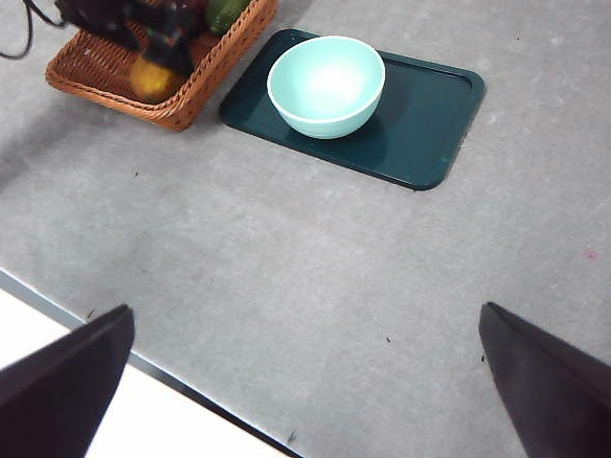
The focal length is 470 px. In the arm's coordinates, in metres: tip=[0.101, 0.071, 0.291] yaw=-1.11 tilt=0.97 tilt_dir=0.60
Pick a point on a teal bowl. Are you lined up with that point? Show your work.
Teal bowl: at (326, 81)
Where the gripper would land if it went straight down: (378, 451)
Gap right in the image ≈ -0.026 m
Gap up in the image ≈ 0.364 m
Image right, in the arm's axes = (cos(yaw), sin(yaw)) = (cos(-1.11), sin(-1.11)) = (0.445, -0.896)
Image up, in the arm's axes = (-sin(yaw), cos(yaw)) = (0.896, 0.445)
Move = gap right × image right + gap up × image up = -0.026 × (0.445, -0.896) + 0.364 × (0.896, 0.445) = (0.315, 0.185) m
New position = tip + move = (0.101, 0.071) + (0.315, 0.185) = (0.416, 0.256) m
Distance to move = √(0.315² + 0.185²) = 0.365 m
Lined up (within 0.02 m)? 0.365 ≥ 0.02, so no
